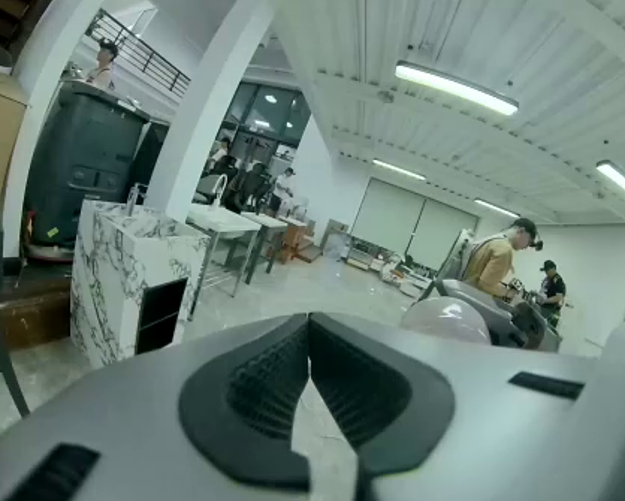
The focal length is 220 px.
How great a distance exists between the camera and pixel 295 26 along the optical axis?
1550 millimetres

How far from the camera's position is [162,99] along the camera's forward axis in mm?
4335

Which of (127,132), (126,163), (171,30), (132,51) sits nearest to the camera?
(127,132)

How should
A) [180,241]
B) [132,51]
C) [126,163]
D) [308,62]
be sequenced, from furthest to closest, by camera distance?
[132,51] > [308,62] > [126,163] > [180,241]

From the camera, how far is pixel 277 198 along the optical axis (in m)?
5.376

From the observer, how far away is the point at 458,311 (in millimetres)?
166

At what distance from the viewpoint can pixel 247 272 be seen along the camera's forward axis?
2707 mm

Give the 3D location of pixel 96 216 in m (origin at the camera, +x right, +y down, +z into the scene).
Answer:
(-0.905, -0.106, 0.718)

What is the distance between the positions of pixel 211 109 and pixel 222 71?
27.1 centimetres

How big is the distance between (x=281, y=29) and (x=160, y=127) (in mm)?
1508

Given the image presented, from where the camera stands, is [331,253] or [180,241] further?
[331,253]

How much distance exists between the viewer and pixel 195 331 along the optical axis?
1.598m

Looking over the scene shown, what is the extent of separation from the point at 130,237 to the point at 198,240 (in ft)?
1.213

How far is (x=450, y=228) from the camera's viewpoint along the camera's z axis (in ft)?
17.392

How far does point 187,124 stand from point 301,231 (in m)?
3.044

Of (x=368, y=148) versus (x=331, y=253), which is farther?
(x=331, y=253)

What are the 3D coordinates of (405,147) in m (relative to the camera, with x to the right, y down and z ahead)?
(1.880, -1.984, 3.998)

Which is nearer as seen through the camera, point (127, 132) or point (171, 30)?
point (127, 132)

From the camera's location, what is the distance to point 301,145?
558.8 centimetres

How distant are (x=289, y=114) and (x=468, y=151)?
15.631ft

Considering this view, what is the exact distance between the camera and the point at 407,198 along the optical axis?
540.9 centimetres

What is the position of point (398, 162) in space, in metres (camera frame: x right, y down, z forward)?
(1.849, -1.821, 4.399)

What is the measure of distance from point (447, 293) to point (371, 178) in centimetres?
576.9
